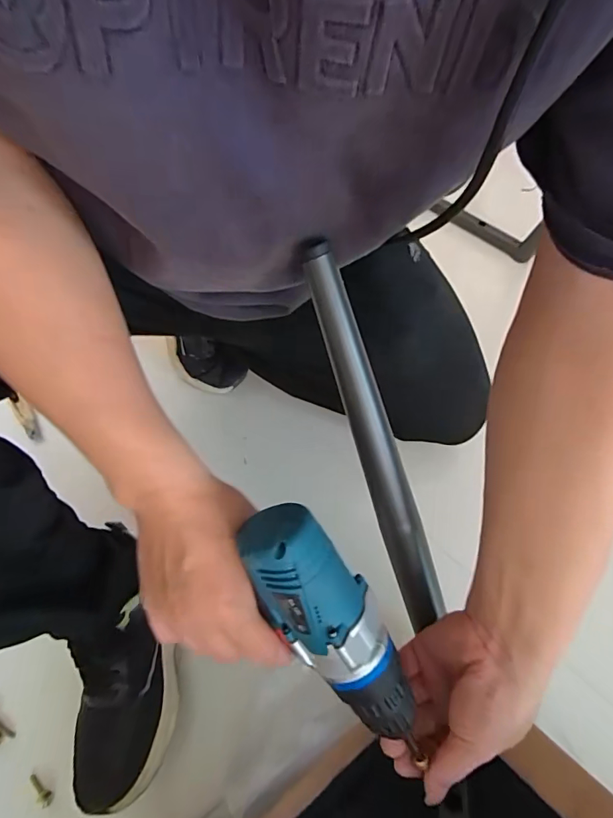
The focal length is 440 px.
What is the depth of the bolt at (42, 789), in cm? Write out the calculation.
Edge pixels: (29, 777), (52, 802)
True size ≈ 3.7 cm
Size in pixels = √((52 - 29)² + (802 - 777)²) = 34 px
Depth = focal length × true size / size in pixels = 440 × 3.7 / 34 = 47.9 cm
